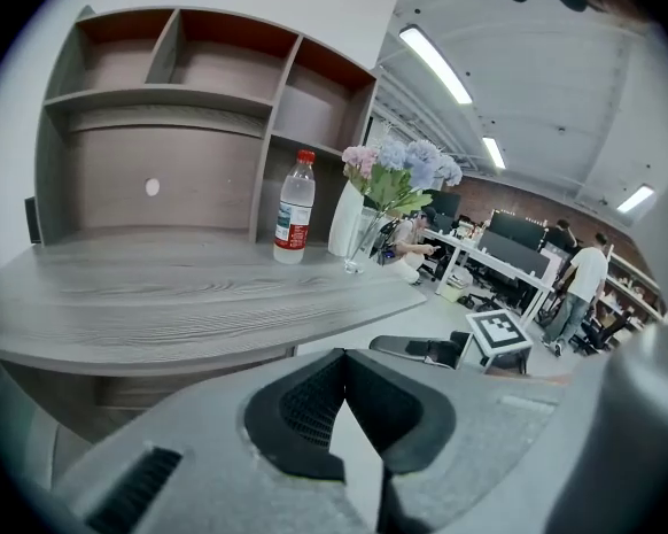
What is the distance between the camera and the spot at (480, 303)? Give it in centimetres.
200.2
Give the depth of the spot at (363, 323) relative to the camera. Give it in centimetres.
25.4
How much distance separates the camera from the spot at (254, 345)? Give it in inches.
6.8
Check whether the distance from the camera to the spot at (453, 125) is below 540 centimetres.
Yes.
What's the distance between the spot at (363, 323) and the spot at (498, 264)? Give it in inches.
81.7
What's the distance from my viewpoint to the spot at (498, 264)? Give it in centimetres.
141.5
